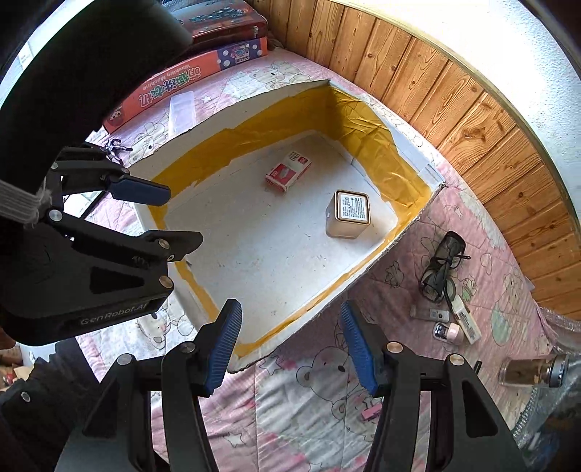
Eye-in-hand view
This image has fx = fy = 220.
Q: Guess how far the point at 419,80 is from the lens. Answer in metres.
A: 0.329 m.
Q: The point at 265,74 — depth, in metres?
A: 0.414 m.
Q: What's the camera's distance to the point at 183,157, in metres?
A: 0.247 m.
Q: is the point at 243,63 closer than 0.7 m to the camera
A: Yes.
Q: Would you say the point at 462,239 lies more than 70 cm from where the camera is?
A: No.
